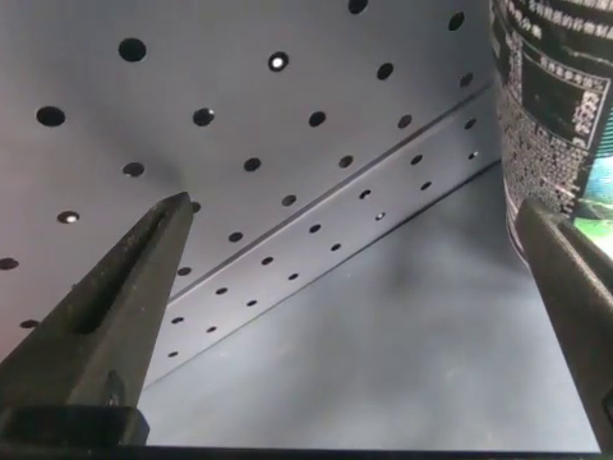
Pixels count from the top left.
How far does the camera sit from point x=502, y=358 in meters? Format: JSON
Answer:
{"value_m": 0.165}
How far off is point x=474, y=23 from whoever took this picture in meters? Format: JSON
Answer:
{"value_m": 0.126}
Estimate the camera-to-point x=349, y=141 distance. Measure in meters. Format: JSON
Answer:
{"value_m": 0.146}
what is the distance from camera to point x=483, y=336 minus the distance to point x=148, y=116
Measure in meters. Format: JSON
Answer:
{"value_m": 0.061}
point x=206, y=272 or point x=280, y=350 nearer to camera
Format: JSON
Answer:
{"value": "point x=206, y=272"}
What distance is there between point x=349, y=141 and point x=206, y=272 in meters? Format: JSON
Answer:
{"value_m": 0.079}
